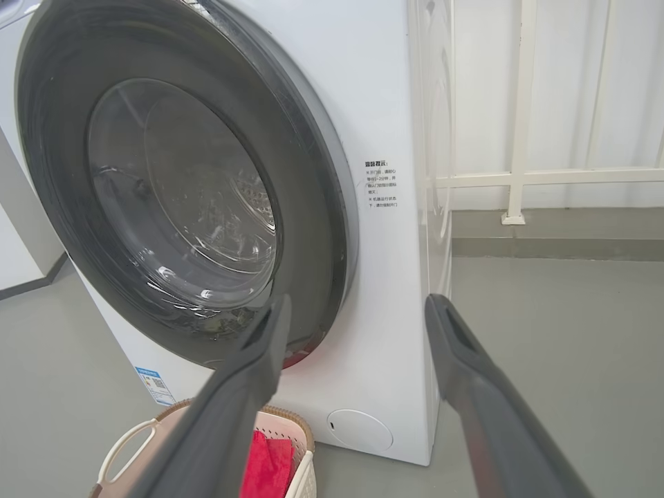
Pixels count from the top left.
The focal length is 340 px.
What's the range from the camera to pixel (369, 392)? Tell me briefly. In this image, the depth of pixel (369, 392) is roughly 44.2 centimeters.
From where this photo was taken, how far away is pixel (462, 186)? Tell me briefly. The estimated depth of pixel (462, 186) from the camera is 99.9 centimeters.
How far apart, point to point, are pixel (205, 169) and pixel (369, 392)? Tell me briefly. The distance from pixel (205, 169) to pixel (369, 392) is 35.6 centimeters.
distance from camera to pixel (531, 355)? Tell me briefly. In camera coordinates, pixel (531, 355) has a depth of 64.8 centimeters.
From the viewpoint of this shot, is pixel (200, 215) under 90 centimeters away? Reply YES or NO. YES
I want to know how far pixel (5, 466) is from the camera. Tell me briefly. Pixel (5, 466) appears at a camera distance of 63.0 centimeters.
